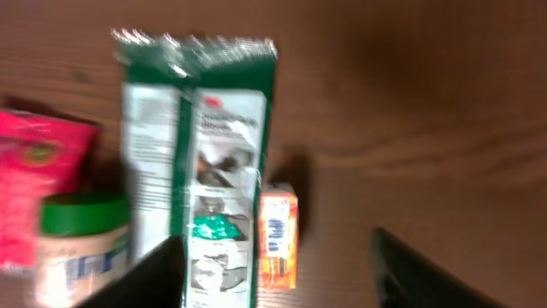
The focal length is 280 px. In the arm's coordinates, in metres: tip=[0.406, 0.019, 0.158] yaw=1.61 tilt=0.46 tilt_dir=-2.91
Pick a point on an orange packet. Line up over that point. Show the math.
Orange packet: pixel (278, 222)
Spot straight below the gripper: (285, 202)
Error right in the image ≈ -0.006 m
Error up in the image ≈ -0.015 m
Image right, in the arm's axes = (cos(yaw), sin(yaw)) = (cos(1.61), sin(1.61)) = (-0.039, 0.999)
Image up, in the arm's axes = (-sin(yaw), cos(yaw)) = (-0.999, -0.039)
Move = error right · image right + error up · image up = -0.006 · (-0.039, 0.999) + (-0.015) · (-0.999, -0.039) = (0.015, -0.005) m
New position = tip + move = (0.406, 0.019) + (0.015, -0.005) = (0.421, 0.014) m
Length of the move = √(0.015² + (-0.005)²) = 0.016 m
Lined up to begin with (within 0.02 m)? 0.016 < 0.02, so yes
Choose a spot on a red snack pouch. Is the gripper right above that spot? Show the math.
Red snack pouch: pixel (44, 142)
Spot straight below the gripper: (285, 202)
Error right in the image ≈ -0.228 m
Error up in the image ≈ 0.046 m
Image right, in the arm's axes = (cos(yaw), sin(yaw)) = (cos(1.61), sin(1.61)) = (-0.039, 0.999)
Image up, in the arm's axes = (-sin(yaw), cos(yaw)) = (-0.999, -0.039)
Move = error right · image right + error up · image up = -0.228 · (-0.039, 0.999) + 0.046 · (-0.999, -0.039) = (-0.037, -0.230) m
New position = tip + move = (0.406, 0.019) + (-0.037, -0.230) = (0.369, -0.211) m
Length of the move = √((-0.037)² + (-0.230)²) = 0.233 m
Lined up (within 0.02 m)? 0.233 ≥ 0.02, so no
